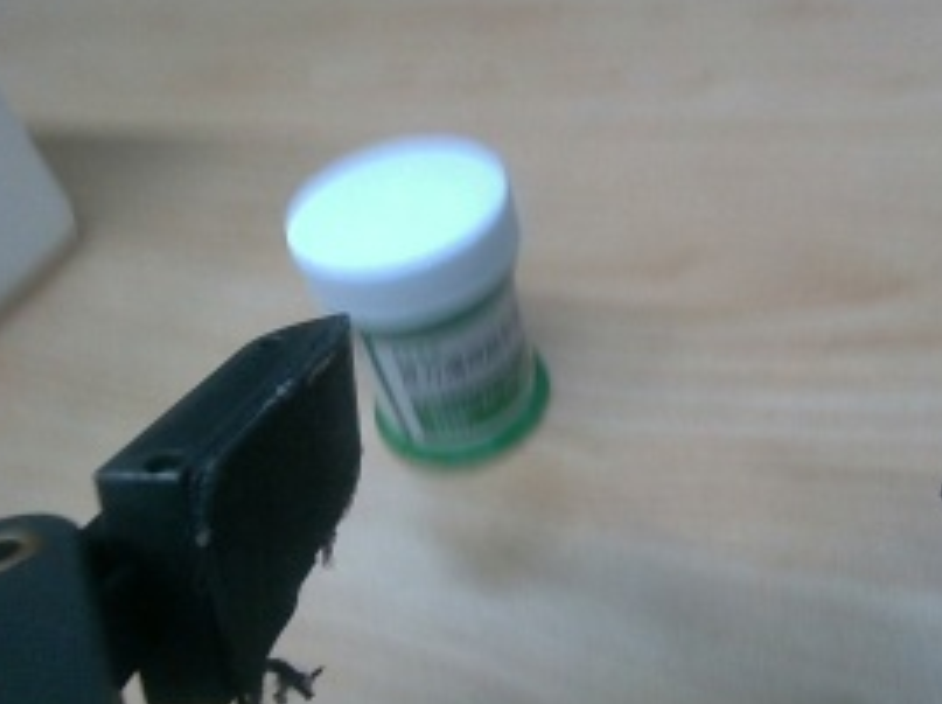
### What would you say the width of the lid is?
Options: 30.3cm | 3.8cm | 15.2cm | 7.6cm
3.8cm

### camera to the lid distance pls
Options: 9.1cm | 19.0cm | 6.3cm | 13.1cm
13.1cm

